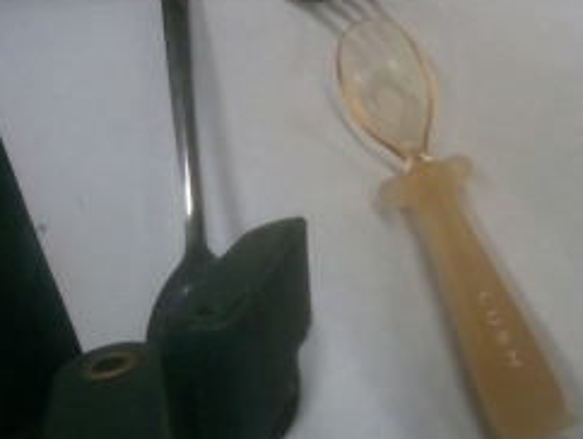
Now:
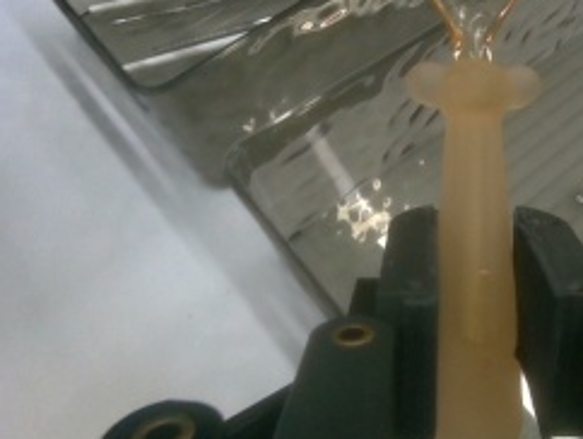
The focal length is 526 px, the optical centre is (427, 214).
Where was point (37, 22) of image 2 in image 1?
out of view
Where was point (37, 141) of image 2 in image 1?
out of view
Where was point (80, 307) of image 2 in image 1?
out of view
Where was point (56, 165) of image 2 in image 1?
out of view
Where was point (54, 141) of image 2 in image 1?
out of view
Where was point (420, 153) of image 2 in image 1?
out of view
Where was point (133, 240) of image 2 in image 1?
out of view
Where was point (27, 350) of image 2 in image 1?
out of view
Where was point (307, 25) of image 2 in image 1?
out of view
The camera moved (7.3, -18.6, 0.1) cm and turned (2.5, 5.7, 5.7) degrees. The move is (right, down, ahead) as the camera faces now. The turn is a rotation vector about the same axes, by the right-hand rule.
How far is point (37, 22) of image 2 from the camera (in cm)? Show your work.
Same point in image 1: out of view, so can't triangulate
Depth ≈ 30.0 cm
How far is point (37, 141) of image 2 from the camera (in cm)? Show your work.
Same point in image 1: out of view, so can't triangulate
Depth ≈ 26.5 cm
